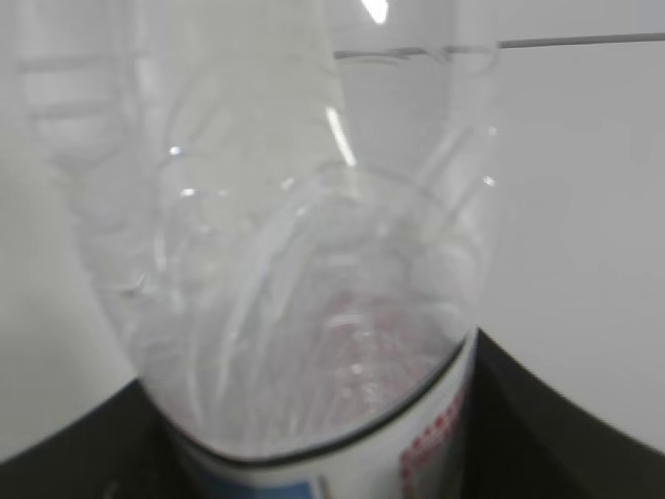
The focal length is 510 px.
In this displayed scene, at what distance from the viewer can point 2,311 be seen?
0.686ft

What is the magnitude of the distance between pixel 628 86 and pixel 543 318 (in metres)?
0.172

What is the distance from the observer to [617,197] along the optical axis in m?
0.352

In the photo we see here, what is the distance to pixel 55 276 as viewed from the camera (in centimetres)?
23.6

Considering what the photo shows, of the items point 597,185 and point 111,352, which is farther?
point 597,185

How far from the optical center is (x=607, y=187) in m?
0.354

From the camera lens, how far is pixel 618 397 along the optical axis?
336 millimetres

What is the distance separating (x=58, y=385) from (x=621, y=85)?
1.281 feet

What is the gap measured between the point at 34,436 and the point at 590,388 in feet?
1.054

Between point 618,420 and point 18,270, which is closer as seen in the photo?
point 18,270

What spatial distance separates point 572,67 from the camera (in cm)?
36.3

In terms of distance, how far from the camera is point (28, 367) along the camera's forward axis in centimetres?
22.2

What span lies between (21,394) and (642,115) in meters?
0.402

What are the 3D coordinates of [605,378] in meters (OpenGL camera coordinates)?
(0.178, -0.098, -0.338)

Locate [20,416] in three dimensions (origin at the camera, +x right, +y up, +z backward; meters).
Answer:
(-0.133, -0.079, -0.218)

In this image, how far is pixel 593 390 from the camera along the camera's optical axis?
1.111 feet
